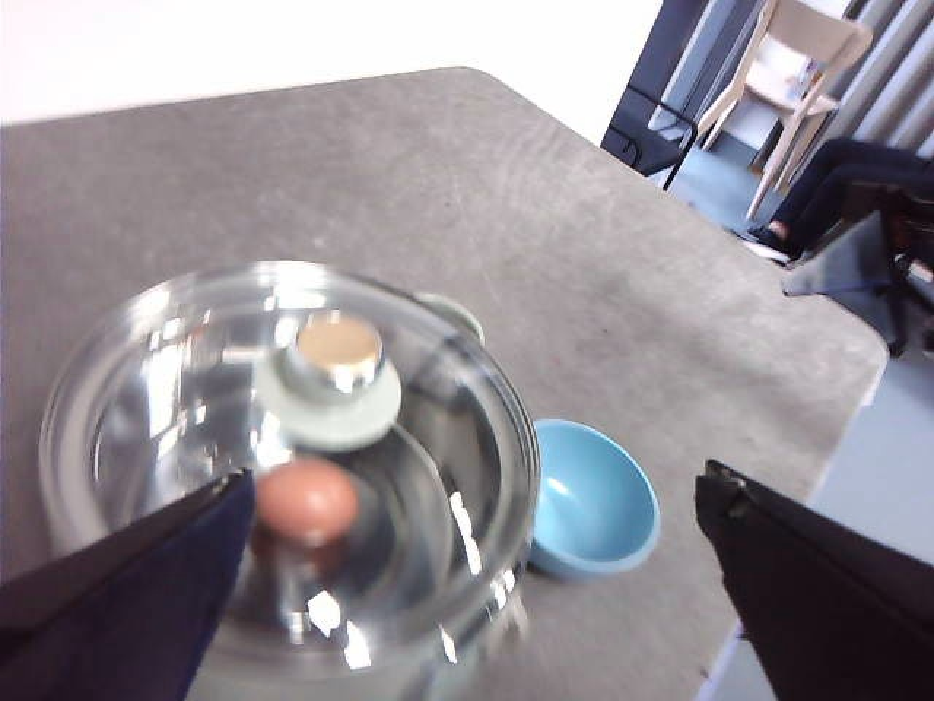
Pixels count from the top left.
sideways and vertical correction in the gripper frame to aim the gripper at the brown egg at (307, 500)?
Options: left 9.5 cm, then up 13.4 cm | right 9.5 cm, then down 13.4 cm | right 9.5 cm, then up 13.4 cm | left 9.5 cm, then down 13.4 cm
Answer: left 9.5 cm, then down 13.4 cm
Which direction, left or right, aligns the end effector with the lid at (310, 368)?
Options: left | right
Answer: left
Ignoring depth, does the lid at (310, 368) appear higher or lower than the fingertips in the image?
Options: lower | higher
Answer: higher
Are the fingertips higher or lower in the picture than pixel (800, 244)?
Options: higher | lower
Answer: lower
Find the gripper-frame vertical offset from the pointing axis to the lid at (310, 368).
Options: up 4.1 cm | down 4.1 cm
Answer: down 4.1 cm
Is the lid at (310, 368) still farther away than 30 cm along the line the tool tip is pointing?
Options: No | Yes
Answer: No
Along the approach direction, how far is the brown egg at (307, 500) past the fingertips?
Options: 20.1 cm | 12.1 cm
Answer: 20.1 cm
